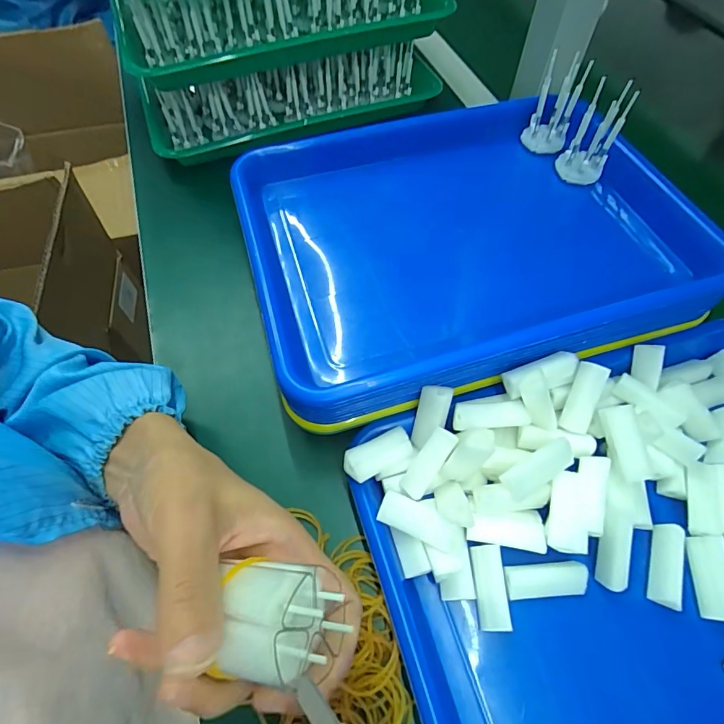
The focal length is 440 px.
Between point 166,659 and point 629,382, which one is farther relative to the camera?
point 629,382

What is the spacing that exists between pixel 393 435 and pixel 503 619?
0.121 m

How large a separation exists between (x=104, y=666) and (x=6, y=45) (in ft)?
3.490

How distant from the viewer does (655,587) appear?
26.1 centimetres

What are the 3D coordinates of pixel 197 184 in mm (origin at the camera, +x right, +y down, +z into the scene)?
(-180, -193, 477)

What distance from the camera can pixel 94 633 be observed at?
20.4 cm

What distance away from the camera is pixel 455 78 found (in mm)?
621

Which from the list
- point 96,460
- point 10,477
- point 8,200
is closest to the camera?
point 10,477

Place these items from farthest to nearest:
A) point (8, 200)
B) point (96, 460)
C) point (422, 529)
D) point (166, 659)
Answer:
point (8, 200)
point (422, 529)
point (96, 460)
point (166, 659)

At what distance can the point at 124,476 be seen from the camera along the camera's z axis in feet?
0.732

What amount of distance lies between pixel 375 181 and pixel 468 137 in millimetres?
95

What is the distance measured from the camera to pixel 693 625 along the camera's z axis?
0.258 meters

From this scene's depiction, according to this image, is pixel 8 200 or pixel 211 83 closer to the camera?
pixel 211 83

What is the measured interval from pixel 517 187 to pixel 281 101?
0.301 metres

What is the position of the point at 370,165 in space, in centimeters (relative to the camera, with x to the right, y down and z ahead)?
(0.8, -18.2, 40.5)

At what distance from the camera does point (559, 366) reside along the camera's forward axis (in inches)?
11.34

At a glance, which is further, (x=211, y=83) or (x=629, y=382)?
(x=211, y=83)

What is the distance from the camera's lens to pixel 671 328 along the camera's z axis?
0.328 m

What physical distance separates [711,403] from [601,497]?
0.131 m

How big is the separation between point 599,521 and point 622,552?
0.020 meters

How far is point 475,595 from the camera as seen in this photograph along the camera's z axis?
26.3cm

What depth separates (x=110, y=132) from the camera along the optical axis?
893mm

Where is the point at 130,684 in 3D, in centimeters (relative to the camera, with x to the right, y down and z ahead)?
(-11.3, 15.8, 21.5)
